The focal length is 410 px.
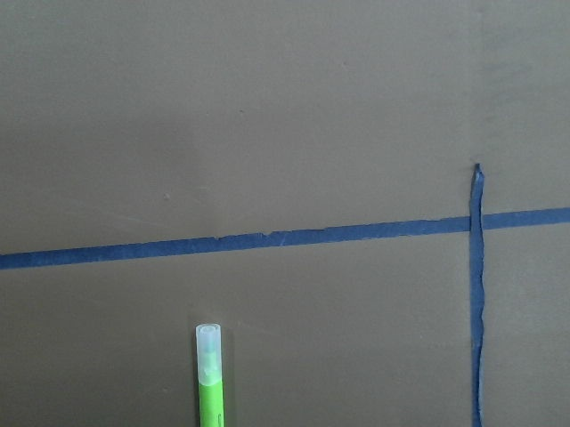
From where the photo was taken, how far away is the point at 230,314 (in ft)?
0.90

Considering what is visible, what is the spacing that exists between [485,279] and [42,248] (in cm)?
29.0

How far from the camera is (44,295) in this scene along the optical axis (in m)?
0.27

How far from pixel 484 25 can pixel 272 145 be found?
148 mm

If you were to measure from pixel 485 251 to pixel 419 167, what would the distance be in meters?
0.07

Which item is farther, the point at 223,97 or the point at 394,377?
the point at 394,377

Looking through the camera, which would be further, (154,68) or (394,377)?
(394,377)

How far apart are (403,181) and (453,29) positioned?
0.317 feet

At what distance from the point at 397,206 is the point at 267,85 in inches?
4.41

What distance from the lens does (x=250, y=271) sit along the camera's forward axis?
27.0 centimetres

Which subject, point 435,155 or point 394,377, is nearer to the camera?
point 435,155

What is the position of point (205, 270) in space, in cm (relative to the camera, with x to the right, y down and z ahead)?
(-5.2, 3.6, 26.9)

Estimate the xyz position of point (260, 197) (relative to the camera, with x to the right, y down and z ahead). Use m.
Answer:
(-0.016, -0.012, 0.264)

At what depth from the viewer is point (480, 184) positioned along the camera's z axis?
0.27 meters

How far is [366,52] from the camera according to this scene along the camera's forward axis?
25.3 cm

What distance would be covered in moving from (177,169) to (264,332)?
0.12 m

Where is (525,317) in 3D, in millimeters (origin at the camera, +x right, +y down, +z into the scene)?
(163, 69, 280)

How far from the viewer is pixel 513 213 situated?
0.884 ft

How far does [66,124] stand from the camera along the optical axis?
10.03 inches

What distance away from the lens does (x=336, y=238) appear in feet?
0.88

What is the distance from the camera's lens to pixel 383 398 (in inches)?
11.25
